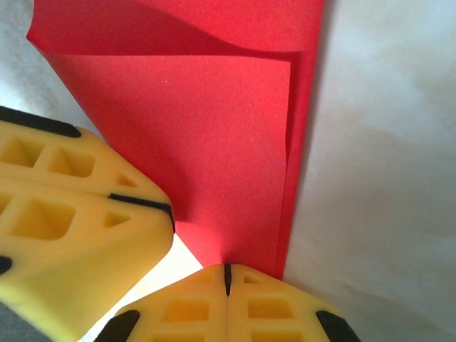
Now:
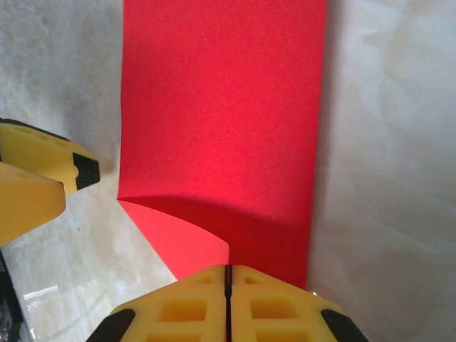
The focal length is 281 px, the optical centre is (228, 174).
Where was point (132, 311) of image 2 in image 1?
on the gripper
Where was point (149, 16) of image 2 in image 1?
out of view
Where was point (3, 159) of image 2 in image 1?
out of view
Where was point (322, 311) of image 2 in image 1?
on the gripper
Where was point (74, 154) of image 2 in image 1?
out of view
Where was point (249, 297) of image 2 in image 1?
on the gripper
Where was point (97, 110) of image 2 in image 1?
out of view
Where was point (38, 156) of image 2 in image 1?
out of view
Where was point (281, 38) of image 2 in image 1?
out of view
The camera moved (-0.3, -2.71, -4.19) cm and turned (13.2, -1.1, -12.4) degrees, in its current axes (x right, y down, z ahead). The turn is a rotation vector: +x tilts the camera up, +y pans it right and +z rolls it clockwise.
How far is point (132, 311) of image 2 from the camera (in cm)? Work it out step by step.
Match in image 1: it moves with the camera, so can't triangulate
Depth by eye ≈ 6.4 cm
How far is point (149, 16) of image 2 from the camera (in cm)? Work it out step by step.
Match in image 1: out of view, so can't triangulate
Depth by eye ≈ 14.7 cm
